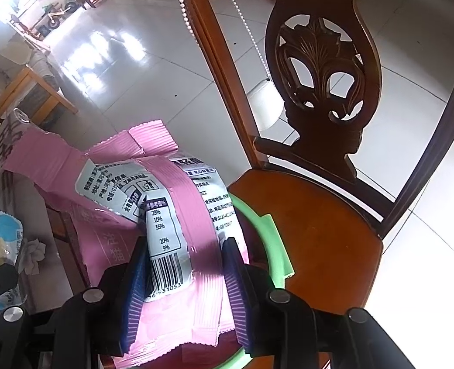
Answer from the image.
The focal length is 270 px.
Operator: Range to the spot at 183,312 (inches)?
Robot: Its depth is about 4.2 inches.
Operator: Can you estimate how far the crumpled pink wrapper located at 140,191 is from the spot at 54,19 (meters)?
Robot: It's about 5.643 meters.
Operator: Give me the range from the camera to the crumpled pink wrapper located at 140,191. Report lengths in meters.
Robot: About 0.106 meters.
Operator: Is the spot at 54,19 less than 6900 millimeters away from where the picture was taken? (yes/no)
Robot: Yes.
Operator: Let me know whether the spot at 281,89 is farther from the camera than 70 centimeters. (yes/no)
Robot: No.
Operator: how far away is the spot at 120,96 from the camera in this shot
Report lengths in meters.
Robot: Depth: 1.709 meters.
